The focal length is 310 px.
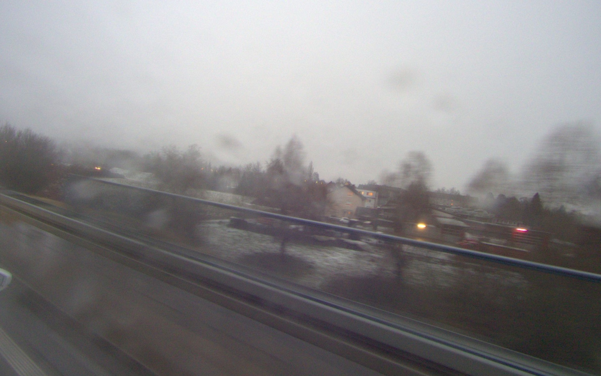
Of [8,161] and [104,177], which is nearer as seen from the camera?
[104,177]

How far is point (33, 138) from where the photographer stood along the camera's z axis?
124ft

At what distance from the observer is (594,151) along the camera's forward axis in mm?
18717

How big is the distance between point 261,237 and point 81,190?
5.02 m

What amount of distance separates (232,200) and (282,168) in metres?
34.6

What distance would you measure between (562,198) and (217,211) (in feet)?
67.9

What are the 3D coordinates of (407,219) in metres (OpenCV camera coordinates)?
(5.11, 1.08, 15.01)

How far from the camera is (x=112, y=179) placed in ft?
19.7

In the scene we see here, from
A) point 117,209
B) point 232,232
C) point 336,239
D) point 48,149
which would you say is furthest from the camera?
point 48,149

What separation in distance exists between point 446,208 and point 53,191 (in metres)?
39.1

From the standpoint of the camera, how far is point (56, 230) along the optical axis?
4.27 m

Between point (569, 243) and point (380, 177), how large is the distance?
67.0ft

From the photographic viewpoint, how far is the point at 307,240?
3626 millimetres

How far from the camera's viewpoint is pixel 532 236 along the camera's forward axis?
18417 mm

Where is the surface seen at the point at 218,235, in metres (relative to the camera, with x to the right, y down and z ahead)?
(-1.21, 0.55, 4.51)

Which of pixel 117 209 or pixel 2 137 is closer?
pixel 117 209

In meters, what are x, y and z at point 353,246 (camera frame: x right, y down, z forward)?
(0.56, 0.52, 3.33)

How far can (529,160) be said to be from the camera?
21.1 m

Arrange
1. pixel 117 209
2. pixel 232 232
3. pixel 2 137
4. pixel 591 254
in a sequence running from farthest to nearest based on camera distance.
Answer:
pixel 2 137, pixel 591 254, pixel 117 209, pixel 232 232

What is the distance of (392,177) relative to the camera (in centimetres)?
3387

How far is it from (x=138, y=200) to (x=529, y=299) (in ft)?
80.6

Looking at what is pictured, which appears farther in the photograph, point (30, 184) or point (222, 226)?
point (30, 184)

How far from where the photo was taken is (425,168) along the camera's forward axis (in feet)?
112
